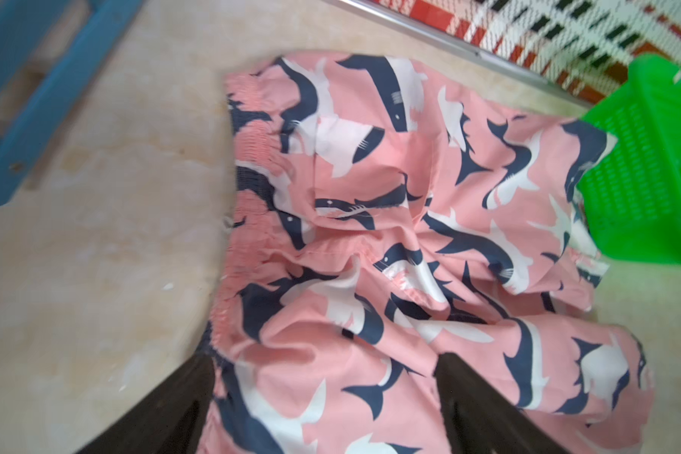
Please estimate how far the fabric at pixel (412,246) lies ahead of the gripper tips along its pointing axis.
A. 4.7 in
B. 10.2 in
=> A
What's the left-right separation from the fingertips to the fabric at pixel (412,246)?
A. 3.0 in left
B. 3.0 in right
=> B
